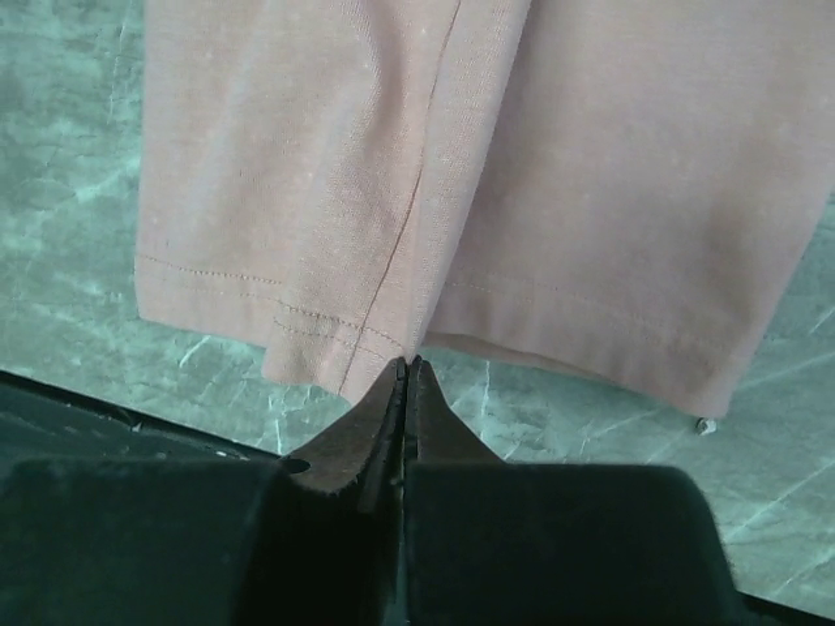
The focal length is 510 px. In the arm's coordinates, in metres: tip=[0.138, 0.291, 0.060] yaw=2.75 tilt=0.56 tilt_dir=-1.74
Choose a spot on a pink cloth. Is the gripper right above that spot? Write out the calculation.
Pink cloth: at (564, 185)
Going straight down, the gripper lands at: (429, 325)
Gap right in the image: about 0.044 m
Gap up in the image: about 0.050 m
Image right, in the arm's axes = (cos(yaw), sin(yaw)) = (cos(2.75), sin(2.75)) = (-0.924, 0.382)
Image up, in the arm's axes = (-sin(yaw), cos(yaw)) = (-0.382, -0.924)
Move = gap right * image right + gap up * image up = 0.044 * (-0.924, 0.382) + 0.050 * (-0.382, -0.924) = (-0.060, -0.029) m
Goal = tip + move = (0.138, 0.291) + (-0.060, -0.029) = (0.078, 0.262) m
Distance to move = sqrt((-0.060)^2 + (-0.029)^2) = 0.067 m
Lined up (within 0.02 m)? 0.067 >= 0.02, so no
